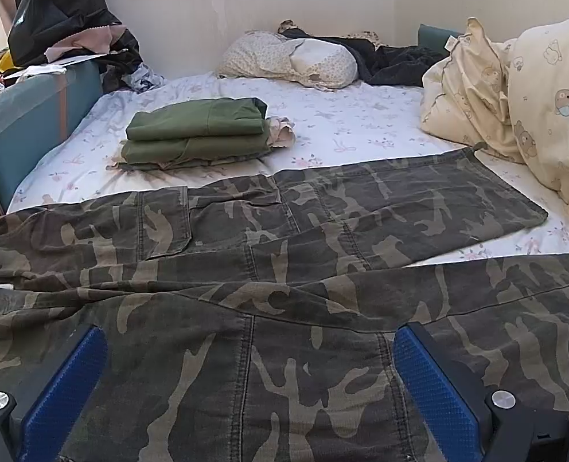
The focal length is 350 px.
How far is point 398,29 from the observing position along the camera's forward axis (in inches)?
62.48

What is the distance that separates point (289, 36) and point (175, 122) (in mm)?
1077

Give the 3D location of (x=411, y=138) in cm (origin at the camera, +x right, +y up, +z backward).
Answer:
(28.7, 20.4, -73.7)

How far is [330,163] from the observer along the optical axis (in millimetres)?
638

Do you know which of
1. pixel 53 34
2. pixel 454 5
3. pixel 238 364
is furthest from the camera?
pixel 454 5

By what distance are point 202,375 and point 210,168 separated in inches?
16.75

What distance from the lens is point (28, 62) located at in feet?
2.798

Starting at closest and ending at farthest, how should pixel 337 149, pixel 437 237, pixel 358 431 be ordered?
pixel 358 431 → pixel 437 237 → pixel 337 149

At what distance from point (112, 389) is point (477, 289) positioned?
403 millimetres

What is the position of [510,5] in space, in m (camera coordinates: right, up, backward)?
(0.823, 0.780, -0.866)

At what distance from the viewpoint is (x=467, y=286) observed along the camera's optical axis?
0.375 meters

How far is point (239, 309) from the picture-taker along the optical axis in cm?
34.8

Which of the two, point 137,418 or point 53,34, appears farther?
point 53,34

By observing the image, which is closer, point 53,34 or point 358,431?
point 358,431

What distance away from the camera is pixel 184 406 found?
26.7 cm

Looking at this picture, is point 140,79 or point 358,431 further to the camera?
point 140,79

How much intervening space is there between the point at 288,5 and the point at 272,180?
135.8cm

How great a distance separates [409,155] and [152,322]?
56.0 centimetres

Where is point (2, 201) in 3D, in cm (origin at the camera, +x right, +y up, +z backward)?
(-51.9, 5.4, -50.1)

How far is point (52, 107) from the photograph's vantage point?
28.69 inches

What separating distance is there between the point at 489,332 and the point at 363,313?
14.2 cm

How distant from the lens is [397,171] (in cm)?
60.5

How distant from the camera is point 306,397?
0.918ft
